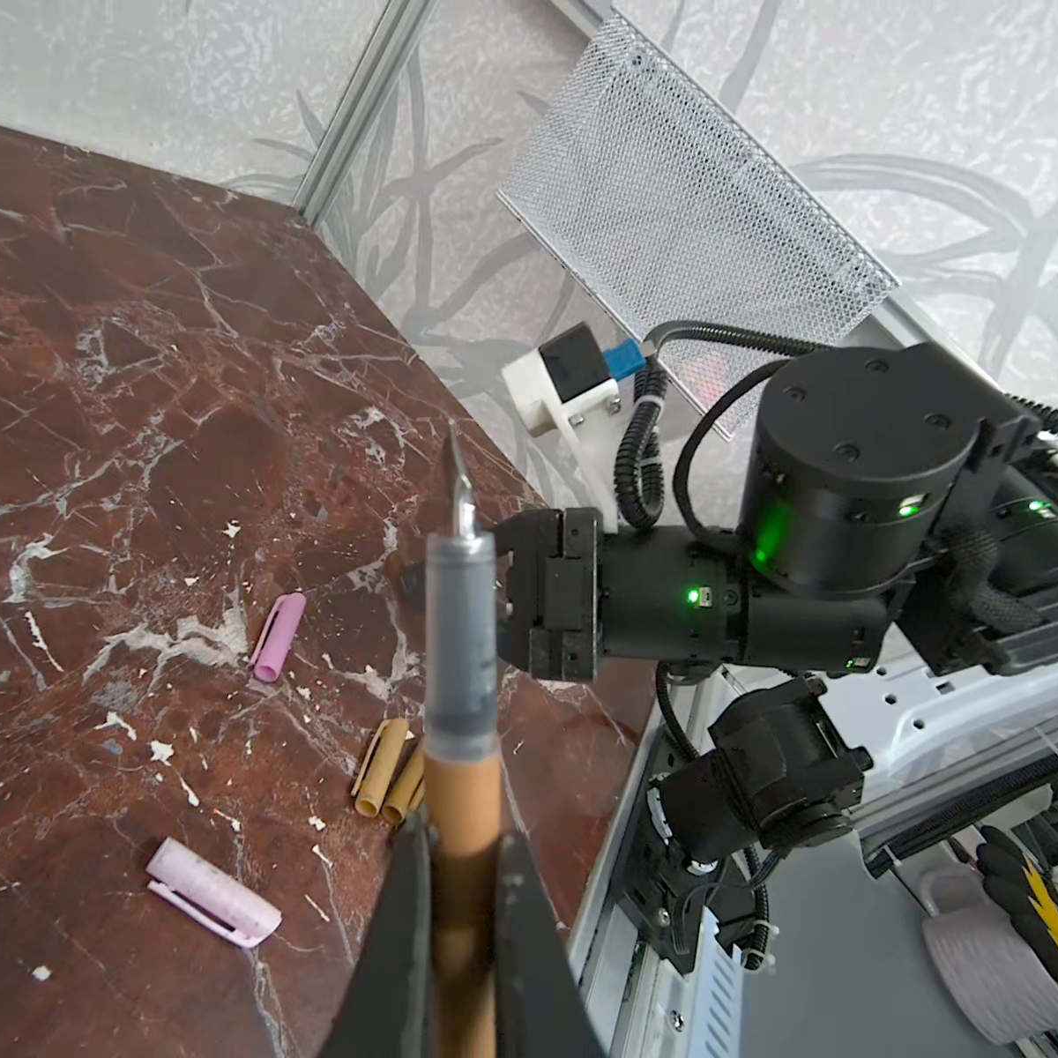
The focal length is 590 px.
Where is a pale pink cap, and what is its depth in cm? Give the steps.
Location: (214, 893)
Endpoints: (152, 858), (269, 936)
Size in the image = √((269 - 152)² + (936 - 858)²) = 141 px
True size ≈ 5.7 cm
Distance from the camera = focal length · true size / size in the image = 590 · 5.7 / 141 = 23.9 cm
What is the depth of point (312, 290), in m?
0.665
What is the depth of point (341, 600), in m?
0.402
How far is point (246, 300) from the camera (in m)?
0.563
